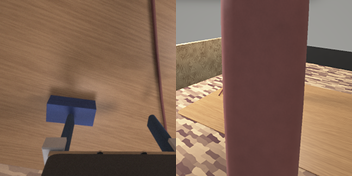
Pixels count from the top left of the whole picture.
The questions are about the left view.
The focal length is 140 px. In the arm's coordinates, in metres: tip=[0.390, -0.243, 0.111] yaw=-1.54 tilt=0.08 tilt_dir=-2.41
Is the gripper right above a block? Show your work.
Block: at (71, 106)
Spot straight below the gripper: (107, 106)
Gap right in the picture: about -0.049 m
Gap up in the picture: about 0.015 m
Picture right, in the arm's axes = (cos(yaw), sin(yaw)) = (cos(-1.54), sin(-1.54)) = (0.031, -1.000)
Picture up, in the arm's axes = (-sin(yaw), cos(yaw)) = (1.000, 0.031)
Move = gap right * picture right + gap up * picture up = -0.049 * (0.031, -1.000) + 0.015 * (1.000, 0.031) = (0.013, 0.049) m
Goal = tip + move = (0.390, -0.243) + (0.013, 0.049) = (0.403, -0.194) m
Distance to move = sqrt(0.013^2 + 0.049^2) = 0.051 m
Lined up (within 0.02 m)? 0.051 >= 0.02, so no
